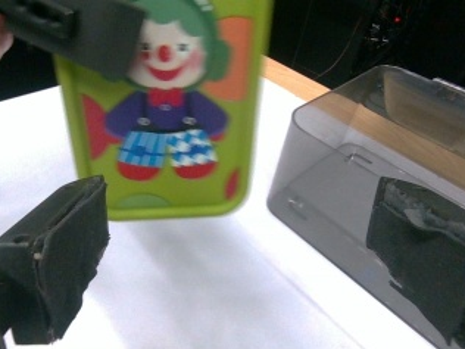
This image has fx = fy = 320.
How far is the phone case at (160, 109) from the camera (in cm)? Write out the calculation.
True size: about 7.2 cm
Edges: (66, 109), (255, 109)
Size in pixels = 255 - 66 = 189 px
Depth = focal length * true size / size in pixels = 320 * 7.2 / 189 = 12.2 cm
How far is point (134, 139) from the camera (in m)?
0.128
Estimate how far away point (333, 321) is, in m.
0.232
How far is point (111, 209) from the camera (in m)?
0.142
